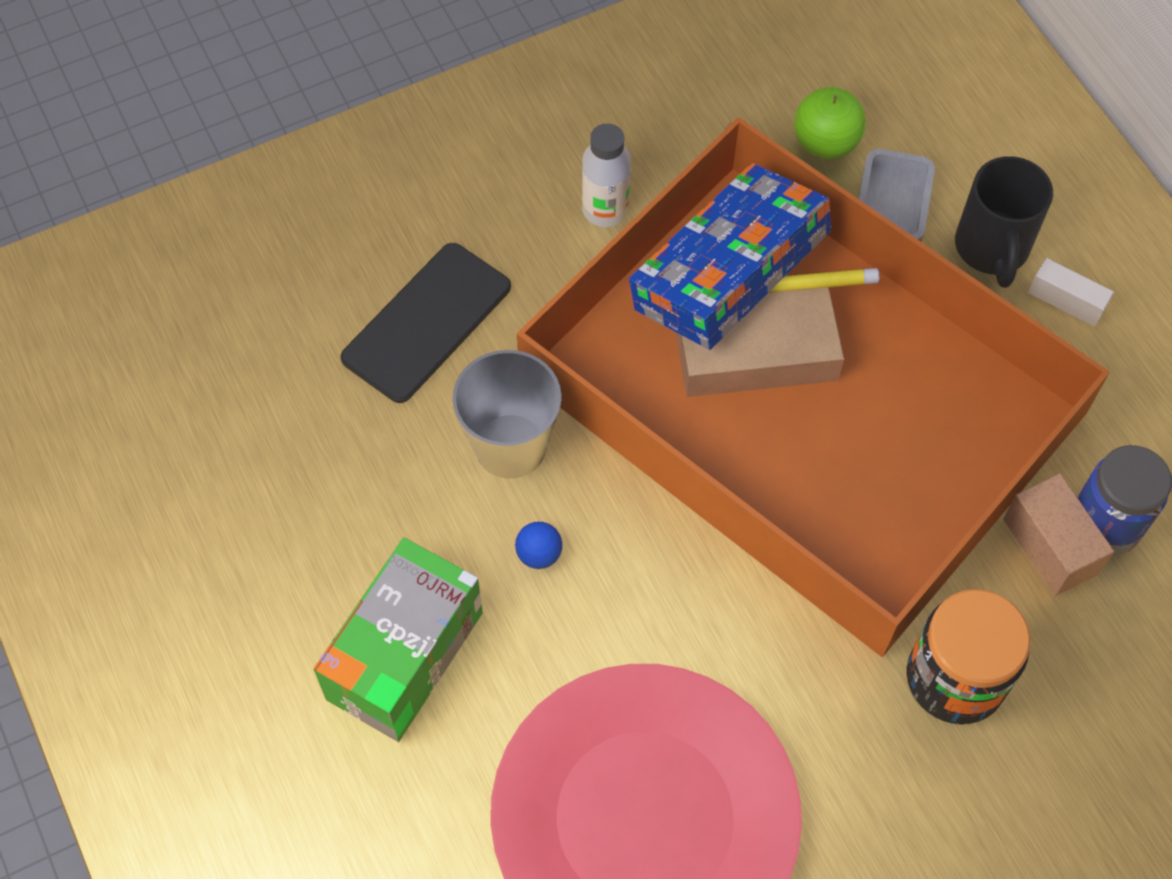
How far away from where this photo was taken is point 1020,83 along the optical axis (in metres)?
1.707

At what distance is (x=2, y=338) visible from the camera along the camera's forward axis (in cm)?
157.6

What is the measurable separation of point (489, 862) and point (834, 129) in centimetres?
72.7

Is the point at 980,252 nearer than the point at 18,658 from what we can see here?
No

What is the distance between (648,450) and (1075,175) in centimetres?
51.7

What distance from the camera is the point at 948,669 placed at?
4.388ft

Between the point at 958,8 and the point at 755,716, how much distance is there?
772mm

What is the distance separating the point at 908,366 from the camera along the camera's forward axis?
1.563 meters

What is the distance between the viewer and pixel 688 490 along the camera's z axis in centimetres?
147.9

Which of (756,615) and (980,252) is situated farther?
(980,252)

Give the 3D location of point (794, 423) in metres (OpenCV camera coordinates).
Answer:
(0.182, -0.014, 1.538)

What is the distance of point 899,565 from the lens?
1.478 meters

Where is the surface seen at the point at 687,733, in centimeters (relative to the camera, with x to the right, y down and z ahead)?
(8.1, 23.5, 140.9)

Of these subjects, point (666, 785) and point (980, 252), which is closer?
point (666, 785)

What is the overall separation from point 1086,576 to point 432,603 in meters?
0.542

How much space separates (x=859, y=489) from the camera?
150.9 cm

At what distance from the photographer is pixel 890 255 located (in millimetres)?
1577
